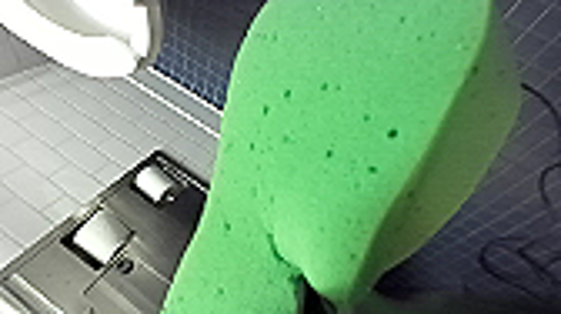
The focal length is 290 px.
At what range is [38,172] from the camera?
2.822ft

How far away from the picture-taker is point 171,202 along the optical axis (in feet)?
2.893

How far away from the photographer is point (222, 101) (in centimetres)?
110.6

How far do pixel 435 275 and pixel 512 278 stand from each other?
20.6 centimetres

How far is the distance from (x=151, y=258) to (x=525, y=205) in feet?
3.162

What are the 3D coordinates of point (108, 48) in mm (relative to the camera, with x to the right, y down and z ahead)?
(-350, -238, 620)

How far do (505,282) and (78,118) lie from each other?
1.466 meters

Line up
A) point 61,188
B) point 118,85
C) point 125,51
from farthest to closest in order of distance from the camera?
point 118,85 > point 61,188 > point 125,51

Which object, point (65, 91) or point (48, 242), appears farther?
point (65, 91)

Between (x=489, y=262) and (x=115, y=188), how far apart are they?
44.25 inches

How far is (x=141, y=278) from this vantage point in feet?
2.421

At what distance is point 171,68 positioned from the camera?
3.748 feet

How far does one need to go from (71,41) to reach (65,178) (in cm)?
41.6

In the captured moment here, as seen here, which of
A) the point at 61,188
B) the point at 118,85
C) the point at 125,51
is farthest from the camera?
the point at 118,85

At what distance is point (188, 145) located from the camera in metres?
1.031

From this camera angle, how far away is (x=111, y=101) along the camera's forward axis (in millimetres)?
1082

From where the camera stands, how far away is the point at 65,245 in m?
0.754

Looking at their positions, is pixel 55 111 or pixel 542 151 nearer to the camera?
pixel 542 151

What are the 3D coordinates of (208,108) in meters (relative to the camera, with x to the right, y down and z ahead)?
(-0.253, -0.202, 1.156)

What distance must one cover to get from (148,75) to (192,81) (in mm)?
211

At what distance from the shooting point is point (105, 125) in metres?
1.012

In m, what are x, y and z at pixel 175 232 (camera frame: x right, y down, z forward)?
(-0.276, 0.206, 0.827)
